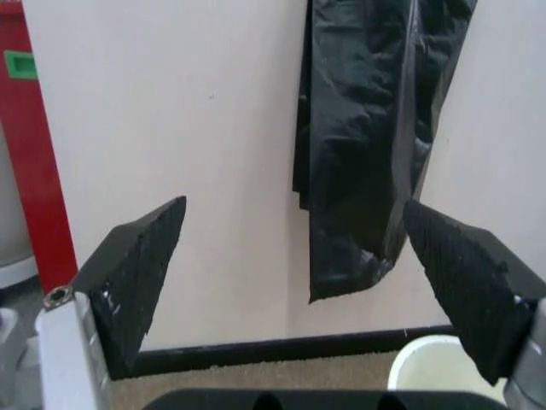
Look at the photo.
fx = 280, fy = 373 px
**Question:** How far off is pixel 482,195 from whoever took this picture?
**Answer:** ~646mm

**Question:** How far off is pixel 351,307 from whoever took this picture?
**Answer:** ~695mm

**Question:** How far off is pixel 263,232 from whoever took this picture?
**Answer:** ~589mm

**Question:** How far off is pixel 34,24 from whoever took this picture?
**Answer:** ~413mm

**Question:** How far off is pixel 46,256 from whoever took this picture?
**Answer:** ~666mm

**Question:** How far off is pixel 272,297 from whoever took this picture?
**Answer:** ~645mm

